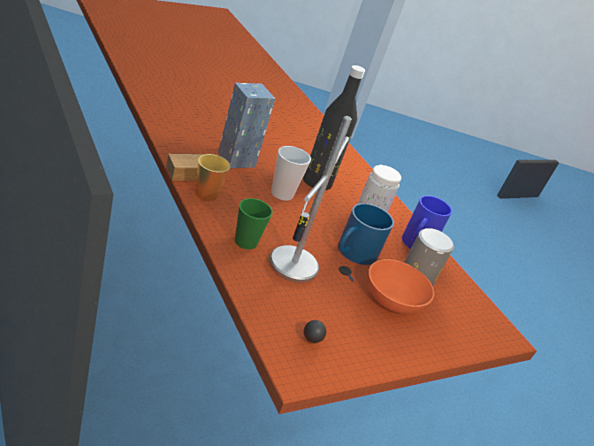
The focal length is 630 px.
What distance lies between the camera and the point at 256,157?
4.926 ft

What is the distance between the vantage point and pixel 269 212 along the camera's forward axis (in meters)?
1.245

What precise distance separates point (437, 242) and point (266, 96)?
495mm

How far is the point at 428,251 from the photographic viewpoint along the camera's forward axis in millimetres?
1259

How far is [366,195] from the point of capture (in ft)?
4.704

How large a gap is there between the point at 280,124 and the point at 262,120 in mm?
312

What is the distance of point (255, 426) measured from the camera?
1.876m

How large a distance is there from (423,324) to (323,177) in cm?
36.1

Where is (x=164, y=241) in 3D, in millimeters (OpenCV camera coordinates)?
(-517, 71, 2438)

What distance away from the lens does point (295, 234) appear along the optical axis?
3.302 feet

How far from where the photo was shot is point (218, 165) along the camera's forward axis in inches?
53.53

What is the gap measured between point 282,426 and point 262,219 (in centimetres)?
93.4

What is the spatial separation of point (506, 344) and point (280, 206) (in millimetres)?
550

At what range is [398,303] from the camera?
1.178 m

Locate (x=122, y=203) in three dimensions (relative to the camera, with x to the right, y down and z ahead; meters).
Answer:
(-0.717, -0.082, 2.553)

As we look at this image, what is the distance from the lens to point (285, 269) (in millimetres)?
1219

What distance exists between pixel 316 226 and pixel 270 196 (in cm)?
13.5

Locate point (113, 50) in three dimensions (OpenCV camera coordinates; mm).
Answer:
(-540, -507, 1828)

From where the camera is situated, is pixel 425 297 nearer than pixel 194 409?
Yes
